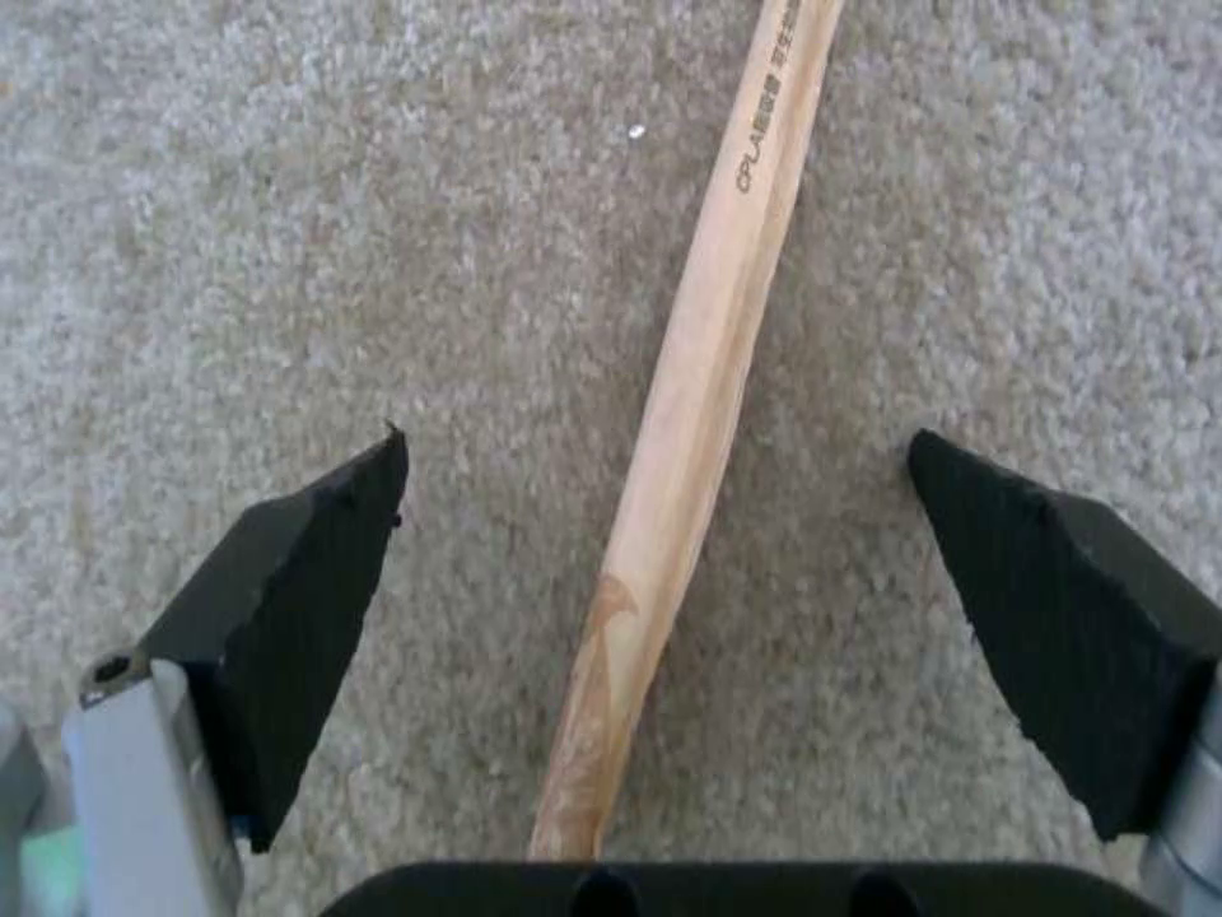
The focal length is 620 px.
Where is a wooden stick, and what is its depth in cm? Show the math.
Pixel: (685, 437)
Edges: (644, 417), (731, 441)
Apparent span = √((731 − 644)² + (441 − 417)²) = 90 px
Actual span ≈ 1.7 cm
Depth = focal length × actual span / apparent span = 620 × 1.7 / 90 = 11.7 cm
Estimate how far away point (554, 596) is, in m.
0.12
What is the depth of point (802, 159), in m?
0.12
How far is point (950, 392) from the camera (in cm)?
12.1
